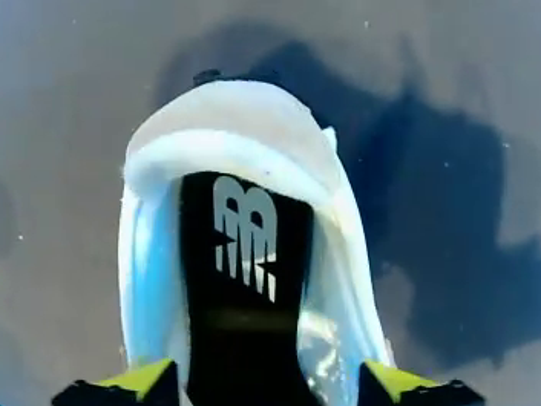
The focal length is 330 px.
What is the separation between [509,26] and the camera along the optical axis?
0.16 m

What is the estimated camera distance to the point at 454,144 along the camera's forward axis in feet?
0.57

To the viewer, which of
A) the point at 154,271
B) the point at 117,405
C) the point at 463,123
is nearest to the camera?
the point at 117,405

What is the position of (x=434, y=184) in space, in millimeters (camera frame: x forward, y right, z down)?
(177, 98, -13)

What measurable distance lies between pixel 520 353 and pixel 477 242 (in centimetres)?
12.0

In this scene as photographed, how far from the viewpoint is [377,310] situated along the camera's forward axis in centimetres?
18.9

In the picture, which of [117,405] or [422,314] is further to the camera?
[422,314]

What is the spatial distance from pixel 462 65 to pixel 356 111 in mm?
81

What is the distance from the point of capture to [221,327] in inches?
5.93

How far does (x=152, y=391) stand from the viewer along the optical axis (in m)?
0.08

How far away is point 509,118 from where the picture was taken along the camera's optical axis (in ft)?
0.55

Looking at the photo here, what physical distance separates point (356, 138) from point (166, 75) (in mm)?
117

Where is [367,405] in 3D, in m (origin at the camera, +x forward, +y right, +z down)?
(0.085, 0.031, 0.063)

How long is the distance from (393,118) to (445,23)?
0.262 feet

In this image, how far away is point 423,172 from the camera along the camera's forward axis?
177mm

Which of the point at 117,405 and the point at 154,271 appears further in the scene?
the point at 154,271

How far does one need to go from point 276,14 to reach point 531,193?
0.668 feet

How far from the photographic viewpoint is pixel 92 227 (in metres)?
0.19

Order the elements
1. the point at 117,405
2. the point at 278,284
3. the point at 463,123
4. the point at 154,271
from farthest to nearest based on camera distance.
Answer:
the point at 463,123, the point at 278,284, the point at 154,271, the point at 117,405

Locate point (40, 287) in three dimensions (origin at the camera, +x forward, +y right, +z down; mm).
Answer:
(203, -182, 61)

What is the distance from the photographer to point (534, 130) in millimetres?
167

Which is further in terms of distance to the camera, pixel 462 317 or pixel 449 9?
pixel 462 317

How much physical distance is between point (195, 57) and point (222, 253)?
11.6 centimetres
